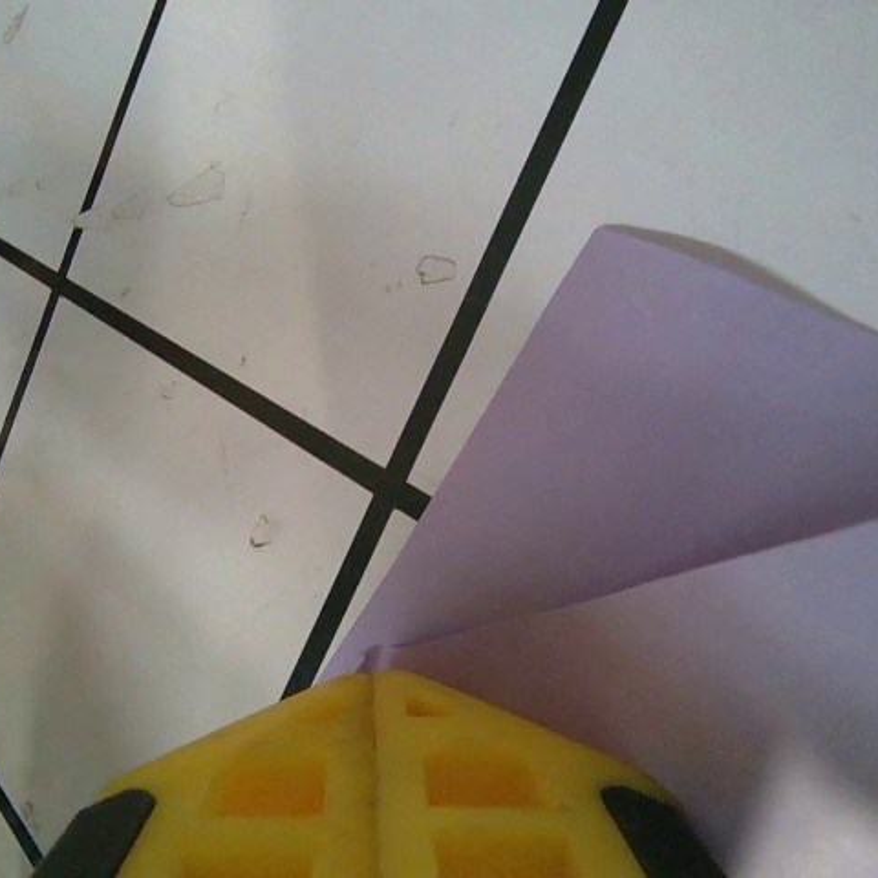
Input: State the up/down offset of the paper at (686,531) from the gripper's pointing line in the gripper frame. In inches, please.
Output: That's 1.2 inches up, gripper frame.
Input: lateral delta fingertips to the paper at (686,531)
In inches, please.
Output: It's 1.3 inches to the right.
